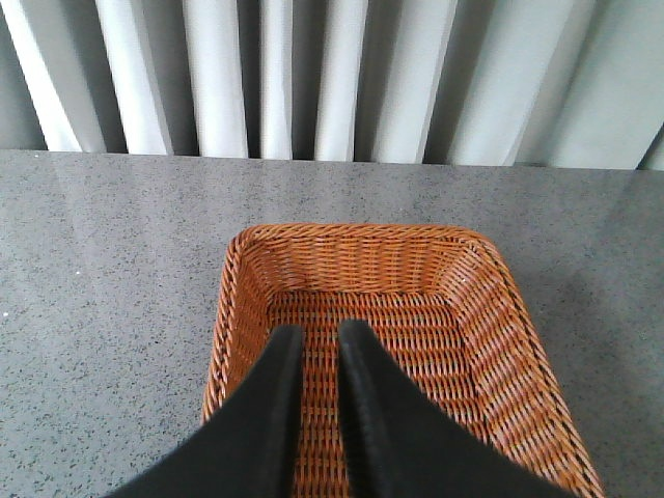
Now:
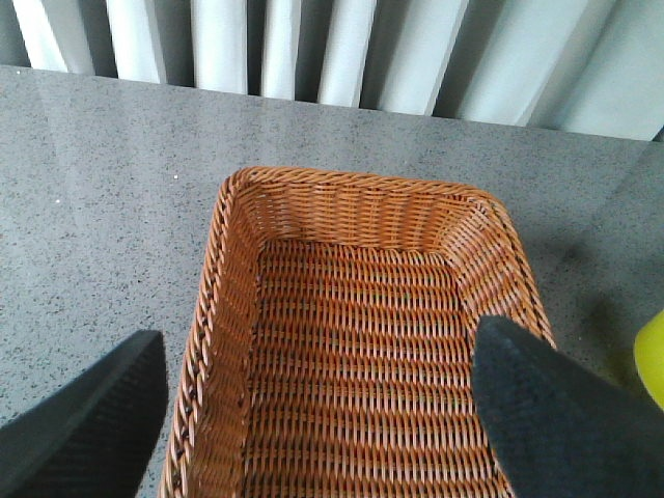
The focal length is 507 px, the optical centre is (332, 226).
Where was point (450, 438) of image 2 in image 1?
hidden
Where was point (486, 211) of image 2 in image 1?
[477, 250]
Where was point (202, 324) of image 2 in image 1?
[217, 378]
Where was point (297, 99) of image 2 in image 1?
[295, 158]
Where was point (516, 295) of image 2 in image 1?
[512, 328]
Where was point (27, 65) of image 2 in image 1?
[44, 148]
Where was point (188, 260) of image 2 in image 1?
[201, 319]
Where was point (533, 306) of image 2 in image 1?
[529, 338]
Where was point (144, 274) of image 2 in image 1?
[161, 335]
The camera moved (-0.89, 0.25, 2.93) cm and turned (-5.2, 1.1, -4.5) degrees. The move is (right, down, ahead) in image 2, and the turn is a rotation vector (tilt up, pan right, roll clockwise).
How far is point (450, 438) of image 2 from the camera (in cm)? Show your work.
In image 1: hidden, so can't triangulate
Estimated depth ~ 35.0 cm
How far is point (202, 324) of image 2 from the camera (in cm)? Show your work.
In image 1: (217, 378)
Lens distortion: small
Corrected for the turn = (217, 378) rotated by (5.2, -1.1, 4.5) degrees = (200, 320)
Shift in y = 320 - 324 = -4 px, too small to triangulate
Estimated depth ~ 32.3 cm
